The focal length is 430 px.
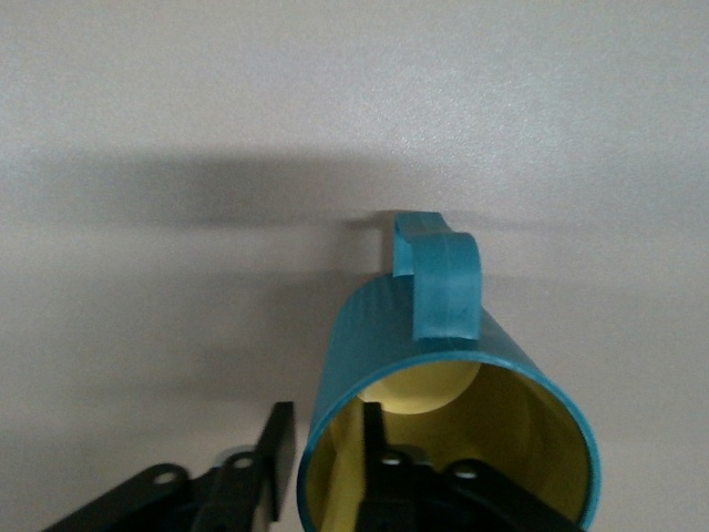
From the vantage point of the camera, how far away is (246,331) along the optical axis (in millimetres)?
205

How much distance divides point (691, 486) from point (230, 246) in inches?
10.49

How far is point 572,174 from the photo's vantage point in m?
0.18

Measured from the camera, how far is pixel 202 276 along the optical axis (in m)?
0.20

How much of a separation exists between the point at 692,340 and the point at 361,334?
17.1cm

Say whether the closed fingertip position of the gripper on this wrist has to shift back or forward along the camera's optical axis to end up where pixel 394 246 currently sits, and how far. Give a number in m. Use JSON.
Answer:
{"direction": "forward", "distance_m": 0.022}

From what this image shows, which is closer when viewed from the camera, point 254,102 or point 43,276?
point 254,102

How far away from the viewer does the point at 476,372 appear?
204 mm

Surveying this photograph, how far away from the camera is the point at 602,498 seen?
227 millimetres

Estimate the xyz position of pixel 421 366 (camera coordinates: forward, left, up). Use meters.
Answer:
(0.203, -0.030, -0.047)

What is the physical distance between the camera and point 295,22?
170 mm

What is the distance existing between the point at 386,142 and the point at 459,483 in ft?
0.43

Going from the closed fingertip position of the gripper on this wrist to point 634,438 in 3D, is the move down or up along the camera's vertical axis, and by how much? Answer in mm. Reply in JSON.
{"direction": "down", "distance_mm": 28}

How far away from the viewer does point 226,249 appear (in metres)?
0.20

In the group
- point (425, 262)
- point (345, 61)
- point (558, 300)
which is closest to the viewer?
point (425, 262)

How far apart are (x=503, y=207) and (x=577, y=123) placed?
0.04 m

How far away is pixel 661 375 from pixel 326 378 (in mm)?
175

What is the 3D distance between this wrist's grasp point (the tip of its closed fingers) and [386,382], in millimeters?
49

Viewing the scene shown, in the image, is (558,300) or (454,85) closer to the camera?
(454,85)

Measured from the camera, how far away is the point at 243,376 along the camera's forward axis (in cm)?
21.1

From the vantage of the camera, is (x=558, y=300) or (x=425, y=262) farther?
(x=558, y=300)

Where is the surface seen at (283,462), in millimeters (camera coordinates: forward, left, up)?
(137, 24, -63)

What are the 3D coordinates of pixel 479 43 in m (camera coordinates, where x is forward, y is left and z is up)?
(0.172, -0.049, 0.090)

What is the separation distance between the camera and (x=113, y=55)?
0.17 meters

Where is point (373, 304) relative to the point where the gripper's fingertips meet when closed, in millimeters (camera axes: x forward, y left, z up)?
(0, -17, 46)

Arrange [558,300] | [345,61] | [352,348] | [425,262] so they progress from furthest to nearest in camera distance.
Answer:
[558,300]
[345,61]
[352,348]
[425,262]

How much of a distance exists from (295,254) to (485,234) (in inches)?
3.39
